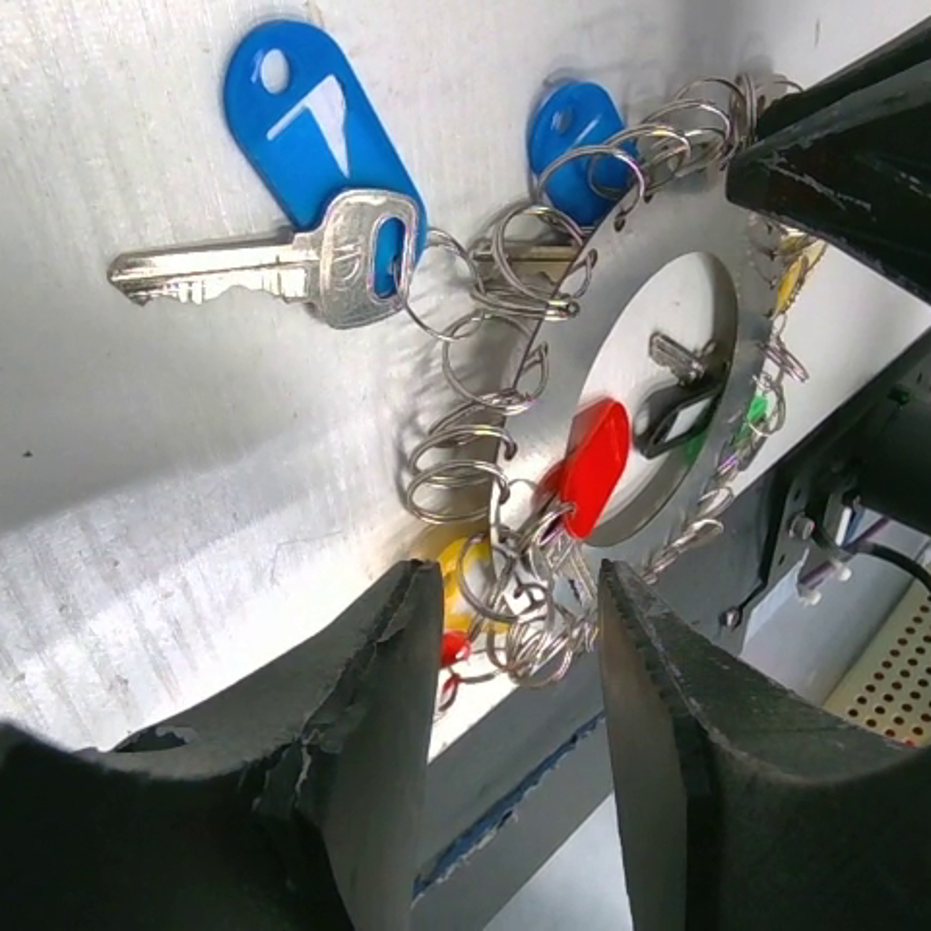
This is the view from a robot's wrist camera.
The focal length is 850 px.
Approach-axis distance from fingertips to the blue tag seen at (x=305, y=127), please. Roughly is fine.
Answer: 5 cm
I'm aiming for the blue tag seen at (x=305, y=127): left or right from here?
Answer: Left
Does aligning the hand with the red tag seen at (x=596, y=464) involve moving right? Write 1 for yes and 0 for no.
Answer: 1
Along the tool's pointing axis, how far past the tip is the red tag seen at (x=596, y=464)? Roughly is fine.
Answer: 6 cm
